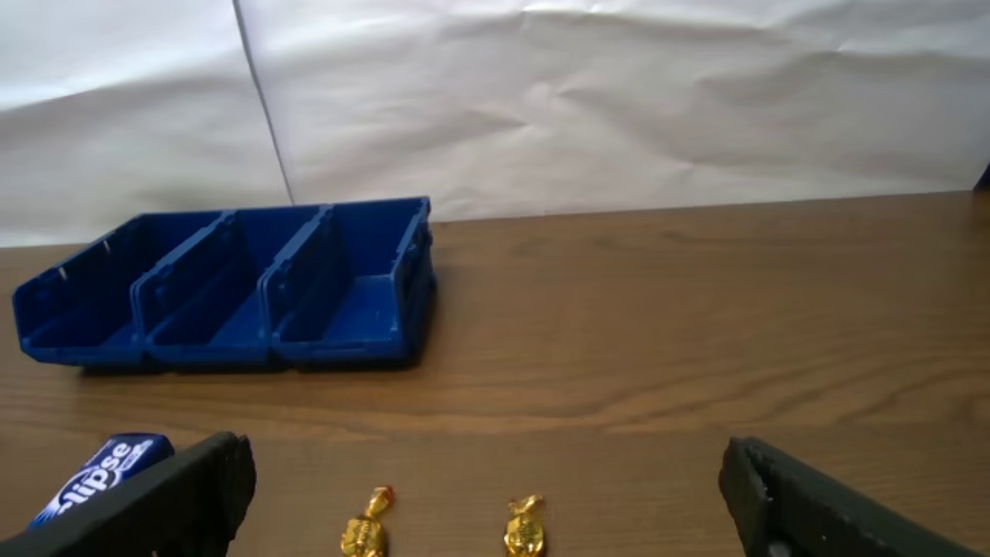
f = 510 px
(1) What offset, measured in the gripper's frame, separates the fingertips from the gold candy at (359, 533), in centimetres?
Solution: It needs 7.2cm to the left, 16.9cm down and 9.7cm forward.
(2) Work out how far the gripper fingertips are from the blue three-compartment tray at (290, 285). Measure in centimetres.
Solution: 32.6cm away.
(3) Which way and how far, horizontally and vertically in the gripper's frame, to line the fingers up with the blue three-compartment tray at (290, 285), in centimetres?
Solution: Aligning the claw with the blue three-compartment tray at (290, 285) in the tool frame takes 15.9cm to the left and 11.0cm down.
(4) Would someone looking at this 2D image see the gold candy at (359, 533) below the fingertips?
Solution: Yes.
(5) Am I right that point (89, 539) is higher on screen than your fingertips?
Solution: No.
